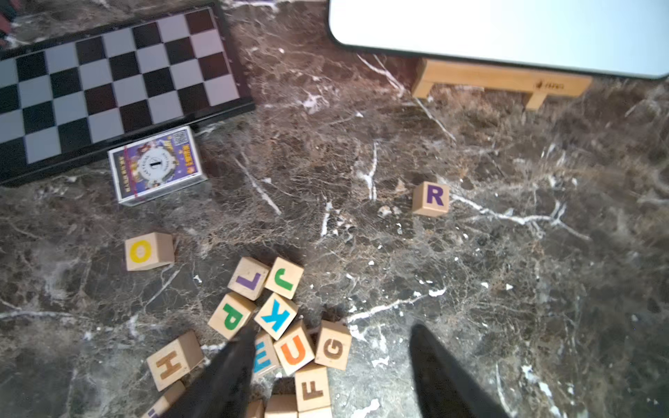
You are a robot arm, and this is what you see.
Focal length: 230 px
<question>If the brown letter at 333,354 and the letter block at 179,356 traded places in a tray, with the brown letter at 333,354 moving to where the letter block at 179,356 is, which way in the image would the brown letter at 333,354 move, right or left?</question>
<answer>left</answer>
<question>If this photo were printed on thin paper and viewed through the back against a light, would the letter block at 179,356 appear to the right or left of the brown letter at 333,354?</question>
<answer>right</answer>
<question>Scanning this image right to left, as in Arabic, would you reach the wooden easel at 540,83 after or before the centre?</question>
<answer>before</answer>
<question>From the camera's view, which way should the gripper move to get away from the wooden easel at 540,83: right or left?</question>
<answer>left</answer>
